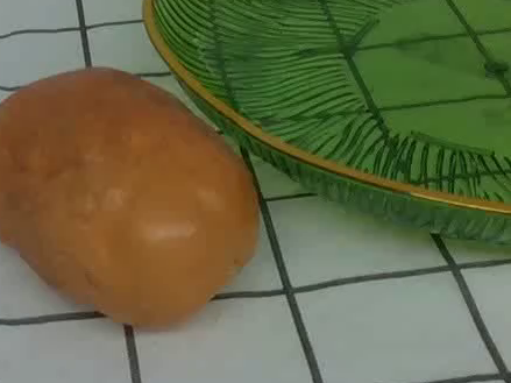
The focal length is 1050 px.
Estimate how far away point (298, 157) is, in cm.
29.1
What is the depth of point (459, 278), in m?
0.30
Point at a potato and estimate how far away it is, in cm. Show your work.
Pixel: (115, 192)
Endpoints: (38, 273), (188, 110)
Apparent size = √((188 - 38)² + (273 - 110)²) = 222 px
Actual size ≈ 6.1 cm
Depth = focal length · actual size / apparent size = 1050 · 6.1 / 222 = 28.9 cm
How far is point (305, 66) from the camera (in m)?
0.39
